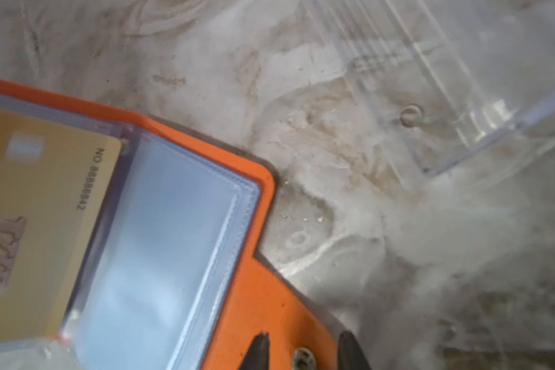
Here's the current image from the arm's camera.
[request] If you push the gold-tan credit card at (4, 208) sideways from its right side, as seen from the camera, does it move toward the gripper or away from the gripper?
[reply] away from the gripper
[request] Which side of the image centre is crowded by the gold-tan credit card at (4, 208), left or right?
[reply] left
